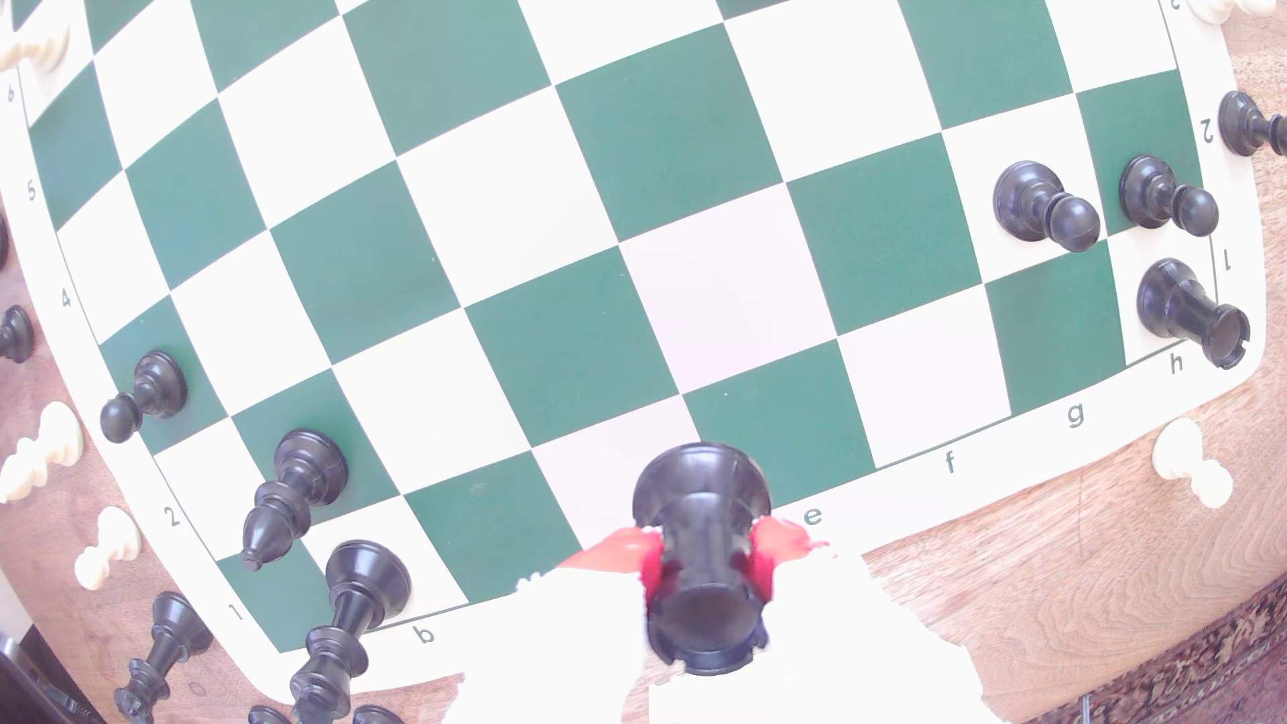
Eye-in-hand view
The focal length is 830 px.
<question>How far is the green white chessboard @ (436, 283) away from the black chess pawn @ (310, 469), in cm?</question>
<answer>5.6</answer>
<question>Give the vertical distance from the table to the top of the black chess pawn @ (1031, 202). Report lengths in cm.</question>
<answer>3.0</answer>
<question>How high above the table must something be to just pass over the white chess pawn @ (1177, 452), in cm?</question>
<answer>2.9</answer>
